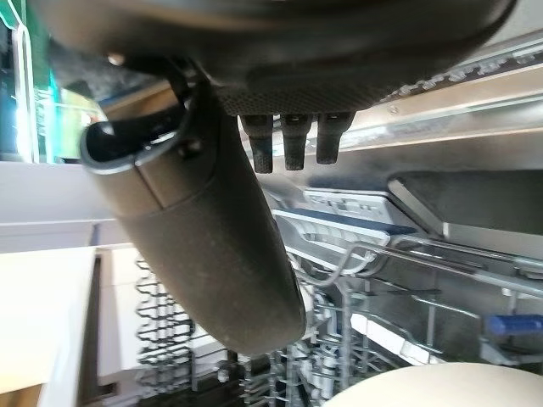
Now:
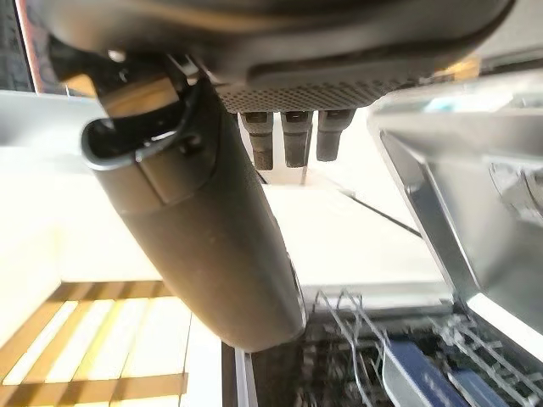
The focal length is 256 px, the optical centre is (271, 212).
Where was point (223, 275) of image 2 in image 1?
moved
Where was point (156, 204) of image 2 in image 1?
on the gripper
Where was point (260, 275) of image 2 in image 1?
on the gripper
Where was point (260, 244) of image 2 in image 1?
on the gripper
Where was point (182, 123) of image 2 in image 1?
on the gripper
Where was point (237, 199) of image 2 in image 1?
on the gripper
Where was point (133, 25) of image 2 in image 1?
on the gripper
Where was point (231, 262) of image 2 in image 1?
moved
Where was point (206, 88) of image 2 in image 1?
on the gripper
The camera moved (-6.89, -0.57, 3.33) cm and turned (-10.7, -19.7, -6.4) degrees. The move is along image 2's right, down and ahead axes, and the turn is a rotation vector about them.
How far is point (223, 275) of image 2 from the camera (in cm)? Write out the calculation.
Match in image 1: it moved, so can't triangulate
Depth ≈ 7.3 cm
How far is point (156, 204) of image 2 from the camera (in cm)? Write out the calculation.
Match in image 1: it moves with the camera, so can't triangulate
Depth ≈ 6.2 cm
